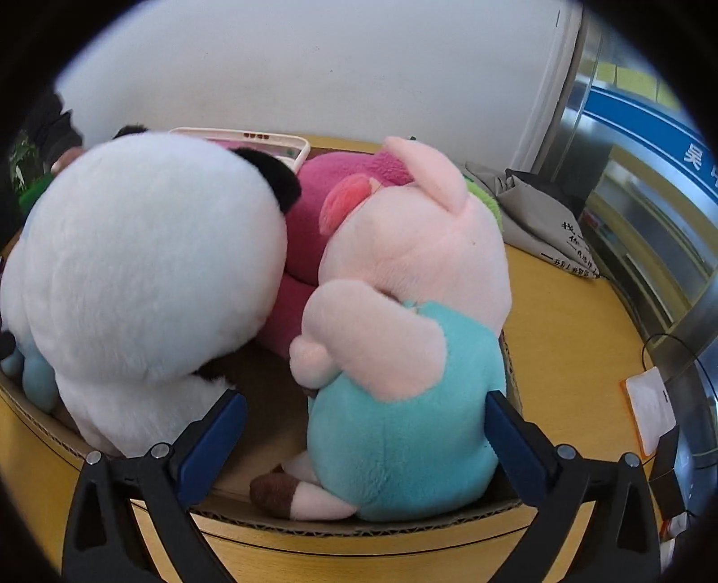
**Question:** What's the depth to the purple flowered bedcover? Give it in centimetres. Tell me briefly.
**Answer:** I can't spot any purple flowered bedcover.

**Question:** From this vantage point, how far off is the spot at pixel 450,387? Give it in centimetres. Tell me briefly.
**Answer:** It's 9cm away.

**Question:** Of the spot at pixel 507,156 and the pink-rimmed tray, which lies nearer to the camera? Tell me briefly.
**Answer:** the pink-rimmed tray

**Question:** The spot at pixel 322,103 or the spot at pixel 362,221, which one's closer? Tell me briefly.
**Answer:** Pretty sure it's the spot at pixel 362,221.

